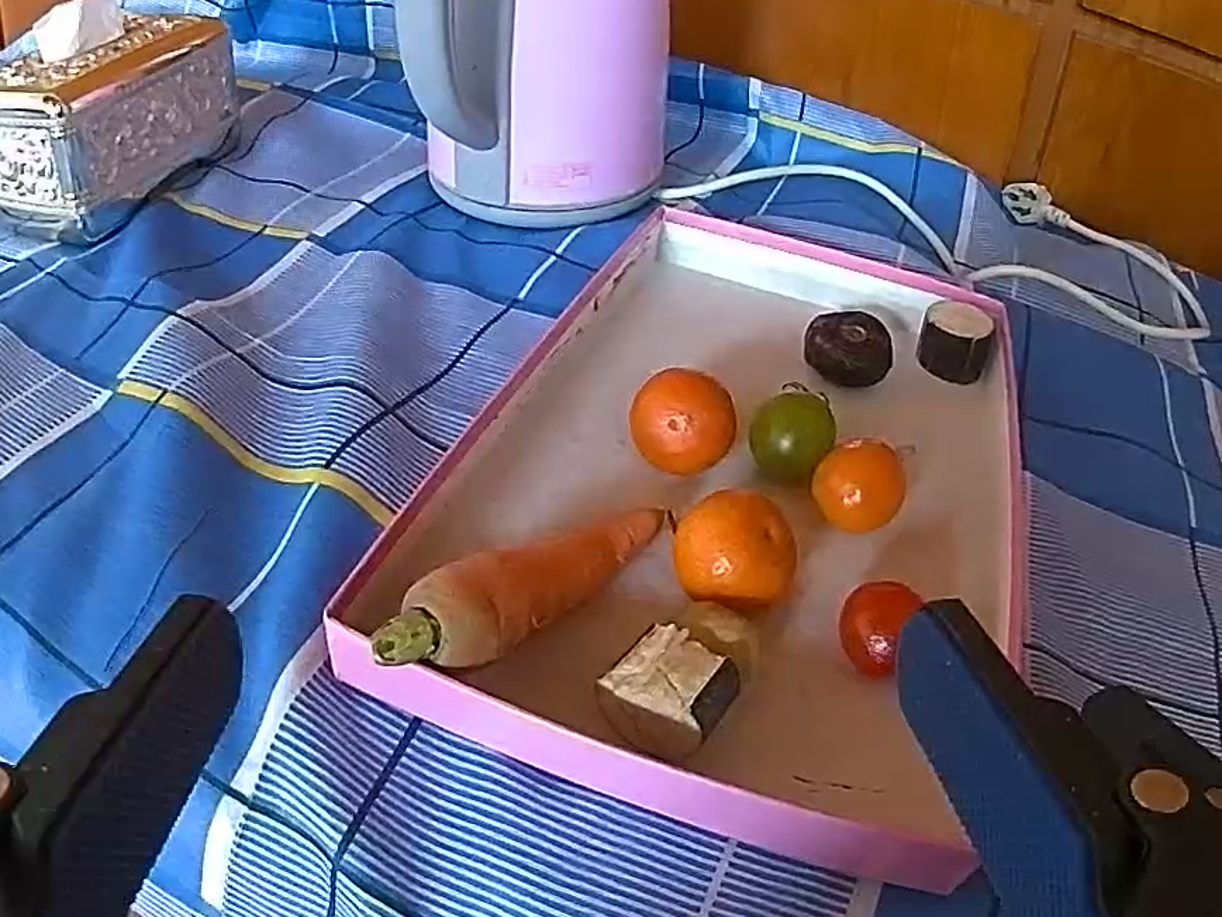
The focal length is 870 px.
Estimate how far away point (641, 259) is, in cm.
43.3
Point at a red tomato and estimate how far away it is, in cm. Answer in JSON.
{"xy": [879, 627], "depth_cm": 24.1}
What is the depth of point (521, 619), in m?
0.23
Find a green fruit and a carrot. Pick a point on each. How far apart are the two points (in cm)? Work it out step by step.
Green fruit: at (790, 437), depth: about 30.7 cm
Carrot: at (527, 589), depth: about 23.0 cm
Difference across the image: about 9.8 cm
Depth difference = 30.7 - 23.0 = 7.7 cm
Distance = sqrt(difference across the image^2 + depth difference^2) = sqrt(9.8^2 + 7.7^2) = 12.5 cm
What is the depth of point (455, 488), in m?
0.28
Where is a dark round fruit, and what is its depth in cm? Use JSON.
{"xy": [851, 350], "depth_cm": 36.3}
